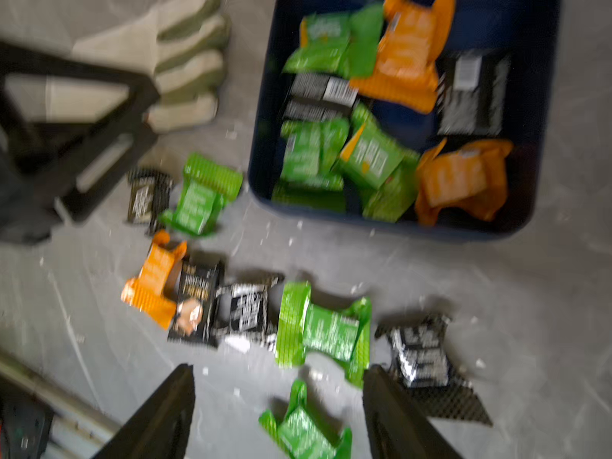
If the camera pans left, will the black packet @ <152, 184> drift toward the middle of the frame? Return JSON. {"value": "yes"}
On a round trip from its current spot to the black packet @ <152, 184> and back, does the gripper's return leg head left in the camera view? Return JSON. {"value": "no"}
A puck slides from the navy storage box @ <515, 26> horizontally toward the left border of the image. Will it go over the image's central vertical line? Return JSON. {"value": "yes"}
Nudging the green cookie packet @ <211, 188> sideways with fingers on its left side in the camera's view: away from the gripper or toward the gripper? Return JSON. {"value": "toward the gripper"}
